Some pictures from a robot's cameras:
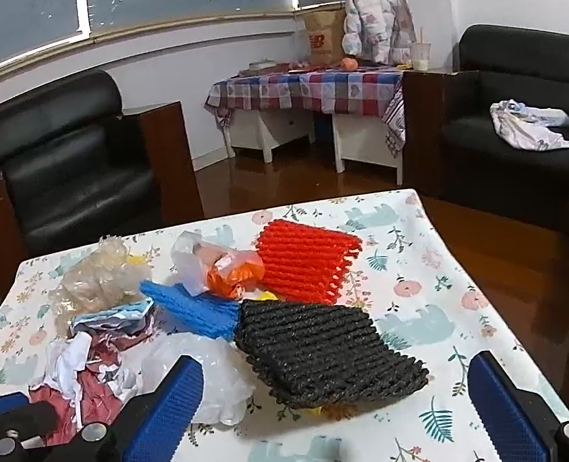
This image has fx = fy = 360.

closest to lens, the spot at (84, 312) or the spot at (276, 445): the spot at (276, 445)
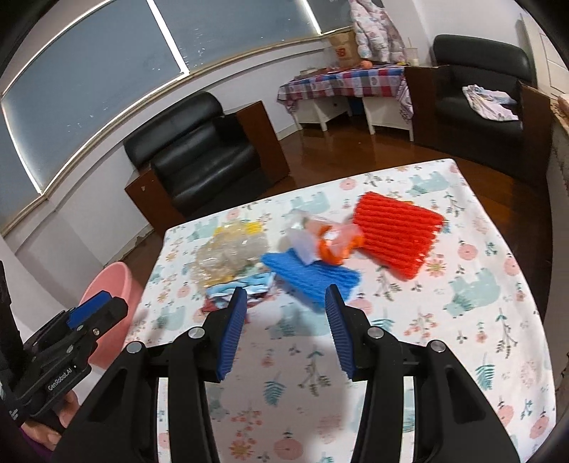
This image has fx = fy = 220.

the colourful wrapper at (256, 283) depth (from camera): 197 millimeters
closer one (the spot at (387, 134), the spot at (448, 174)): the spot at (448, 174)
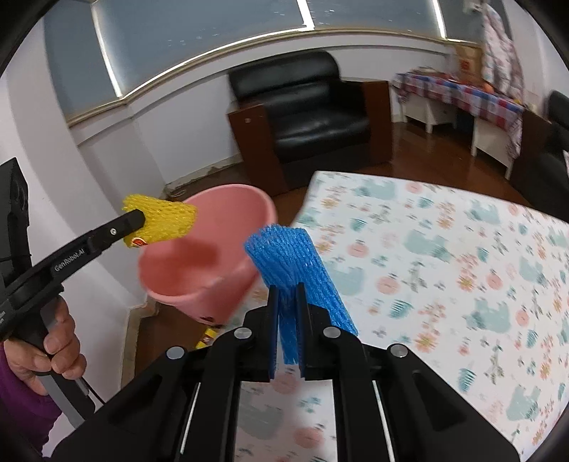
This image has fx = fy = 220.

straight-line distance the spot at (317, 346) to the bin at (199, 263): 380 millimeters
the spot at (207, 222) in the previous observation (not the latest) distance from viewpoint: 362 millimeters
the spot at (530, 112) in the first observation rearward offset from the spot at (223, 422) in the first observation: 958 millimeters
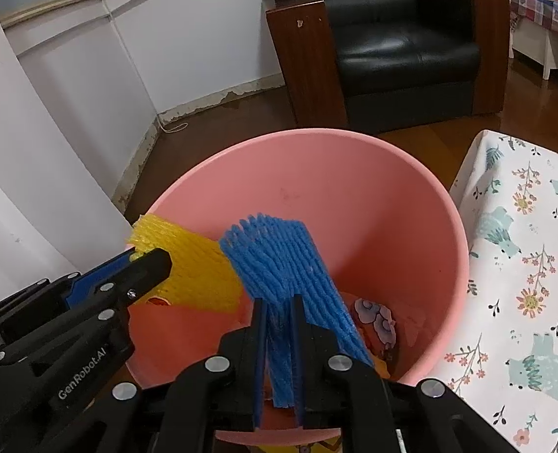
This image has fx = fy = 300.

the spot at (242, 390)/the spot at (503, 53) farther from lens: the spot at (503, 53)
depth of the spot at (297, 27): 756 millimeters
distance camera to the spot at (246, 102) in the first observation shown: 2040 millimeters
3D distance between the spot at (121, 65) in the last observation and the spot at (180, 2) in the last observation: 467 millimeters
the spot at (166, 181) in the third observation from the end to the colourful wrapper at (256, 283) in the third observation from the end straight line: 1378 millimeters
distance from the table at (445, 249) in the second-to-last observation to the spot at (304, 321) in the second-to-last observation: 224 millimeters
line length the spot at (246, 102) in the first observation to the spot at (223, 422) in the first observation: 2062 millimeters
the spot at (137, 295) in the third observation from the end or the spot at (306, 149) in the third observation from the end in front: the spot at (137, 295) in the third observation from the end
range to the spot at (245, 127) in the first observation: 2199 millimeters
